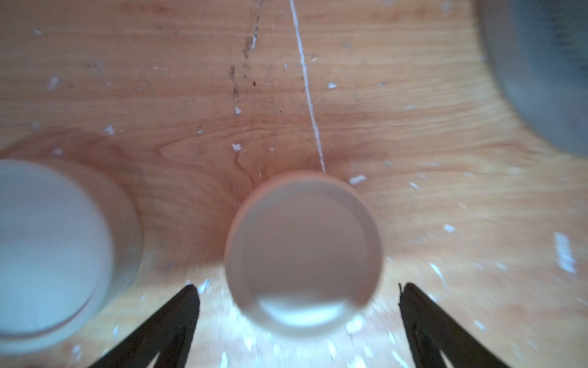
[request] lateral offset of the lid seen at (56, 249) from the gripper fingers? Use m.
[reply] left: 0.110
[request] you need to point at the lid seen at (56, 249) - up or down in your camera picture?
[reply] up
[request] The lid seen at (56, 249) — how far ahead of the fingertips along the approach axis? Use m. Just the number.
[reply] 0.008
